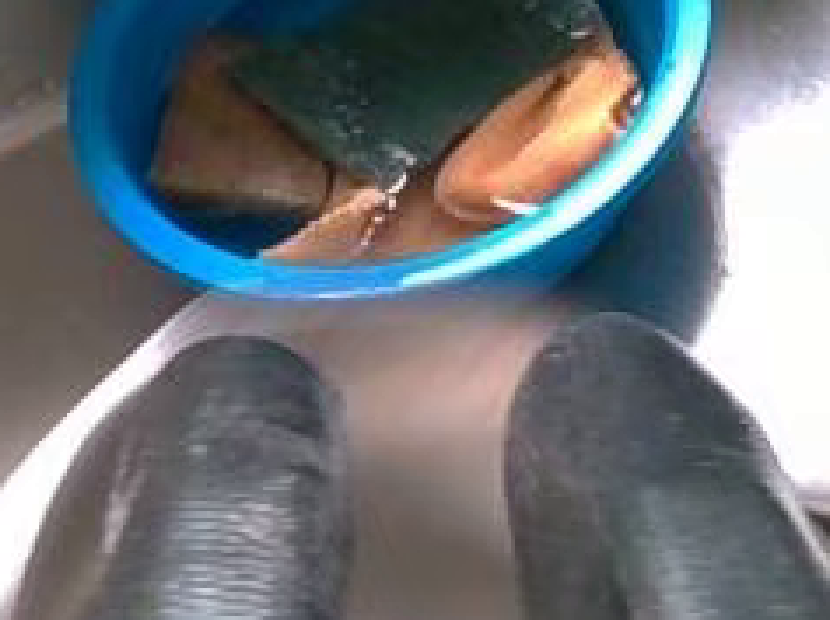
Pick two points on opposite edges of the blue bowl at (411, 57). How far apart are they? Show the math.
Actual size ≈ 15.2 cm
Opposite edges: (75, 79), (707, 39)
Size in pixels = √((707 − 75)² + (79 − 39)²) = 633 px
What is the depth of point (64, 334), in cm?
35.9
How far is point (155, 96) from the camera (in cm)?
36.2
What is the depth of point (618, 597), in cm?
6.8
